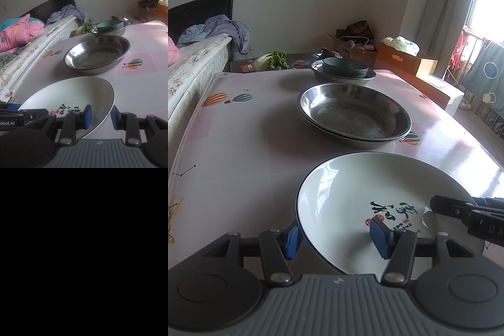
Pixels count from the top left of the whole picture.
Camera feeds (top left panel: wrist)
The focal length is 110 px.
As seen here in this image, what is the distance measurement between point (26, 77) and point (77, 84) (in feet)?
1.473

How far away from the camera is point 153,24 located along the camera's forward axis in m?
0.440

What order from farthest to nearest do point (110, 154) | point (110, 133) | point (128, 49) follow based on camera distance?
point (128, 49) > point (110, 133) > point (110, 154)

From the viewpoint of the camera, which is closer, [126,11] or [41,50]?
[41,50]

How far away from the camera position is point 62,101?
0.210m

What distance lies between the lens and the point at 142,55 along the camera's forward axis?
0.284 metres

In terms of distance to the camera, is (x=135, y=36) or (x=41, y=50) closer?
(x=135, y=36)

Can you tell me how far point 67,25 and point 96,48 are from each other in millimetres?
907

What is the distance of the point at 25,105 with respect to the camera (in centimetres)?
19.4

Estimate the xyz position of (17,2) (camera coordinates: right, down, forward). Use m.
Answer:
(-1.402, -1.567, 1.544)

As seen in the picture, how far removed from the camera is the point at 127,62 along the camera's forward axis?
282 mm

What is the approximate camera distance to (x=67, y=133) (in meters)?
0.066

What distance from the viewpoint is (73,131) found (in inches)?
2.71

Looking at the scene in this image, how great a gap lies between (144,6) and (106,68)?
1.709 metres

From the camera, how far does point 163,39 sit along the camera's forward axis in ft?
1.020

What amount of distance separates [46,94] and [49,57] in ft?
1.068

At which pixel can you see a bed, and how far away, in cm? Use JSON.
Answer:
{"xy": [26, 49], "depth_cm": 58.6}

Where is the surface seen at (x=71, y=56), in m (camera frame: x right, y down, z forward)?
(-0.042, -0.087, 0.360)
